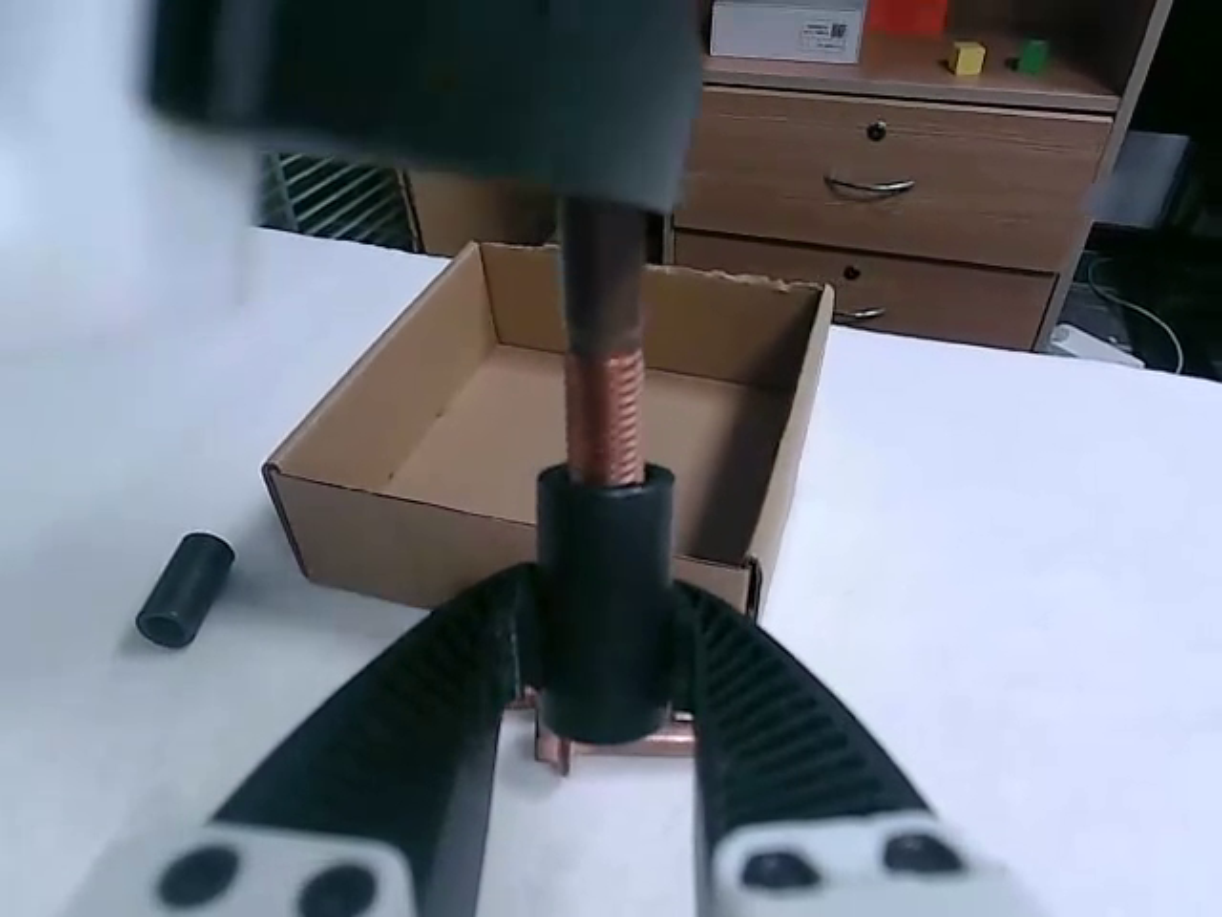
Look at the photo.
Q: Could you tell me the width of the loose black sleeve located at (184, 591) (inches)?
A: Around 0.7 inches across.
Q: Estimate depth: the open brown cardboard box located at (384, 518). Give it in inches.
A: The open brown cardboard box located at (384, 518) sits about 10.3 inches away.
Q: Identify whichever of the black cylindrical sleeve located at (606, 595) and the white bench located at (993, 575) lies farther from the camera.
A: The white bench, it's more distant.
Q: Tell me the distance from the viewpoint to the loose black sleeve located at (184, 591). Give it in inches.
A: Close to 10.8 inches.
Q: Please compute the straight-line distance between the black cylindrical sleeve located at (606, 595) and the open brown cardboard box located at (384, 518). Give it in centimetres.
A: approx 16.2 centimetres
